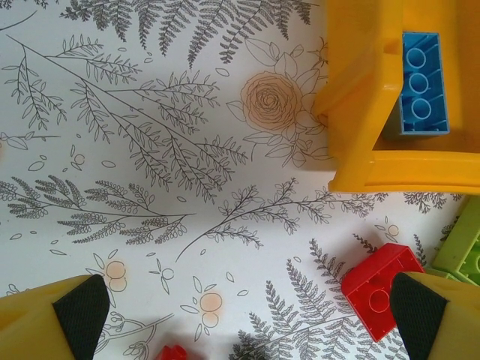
Question: Where do I need to move, side to side and up and down, to be pointing at the blue brick seen at x=424, y=82? A rough figure will do.
Answer: Right by 0.11 m and up by 0.05 m

Question: Where do I need to move, side to side and up and down, to be pointing at the loose red brick seen at x=379, y=289? A rough figure will do.
Answer: Right by 0.08 m and down by 0.06 m

Question: how far do the fingers have to go forward to get to the loose red brick seen at x=379, y=289
A rough figure will do.
Answer: 0.05 m

Question: Distance of the blue brick seen at x=424, y=82 from the lens? A rough figure will do.
Answer: 0.18 m

